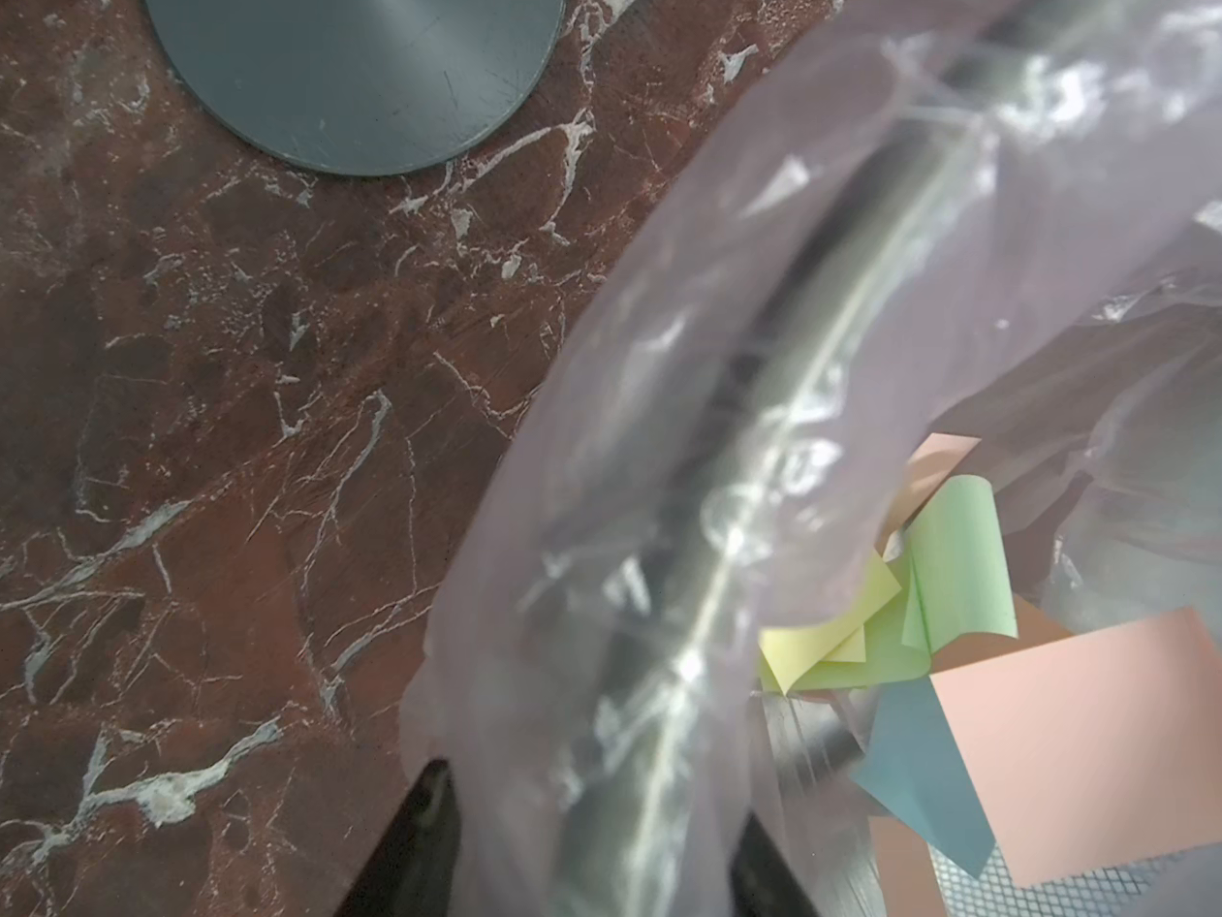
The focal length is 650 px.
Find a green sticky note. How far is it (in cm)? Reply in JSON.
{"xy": [955, 536], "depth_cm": 23.3}
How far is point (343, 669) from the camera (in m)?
0.303
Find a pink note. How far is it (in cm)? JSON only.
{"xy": [1104, 726], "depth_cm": 18.5}
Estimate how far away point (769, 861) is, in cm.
7.2
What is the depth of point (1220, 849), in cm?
18.0
